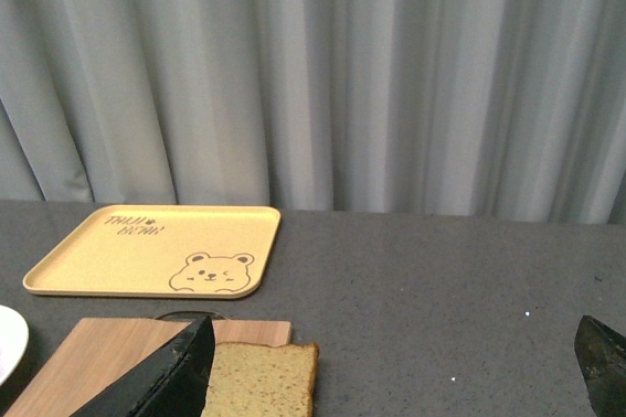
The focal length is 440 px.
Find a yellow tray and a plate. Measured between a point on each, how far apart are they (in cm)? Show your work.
Yellow tray: pixel (129, 249), depth: about 64.3 cm
Plate: pixel (11, 327), depth: about 46.5 cm
Offset across the image: about 8.3 cm
Depth offset = 64.3 - 46.5 = 17.8 cm
Total distance = sqrt(offset across the image^2 + depth offset^2) = sqrt(8.3^2 + 17.8^2) = 19.6 cm
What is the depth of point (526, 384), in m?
0.43
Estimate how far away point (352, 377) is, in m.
0.44
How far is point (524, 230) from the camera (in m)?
0.70
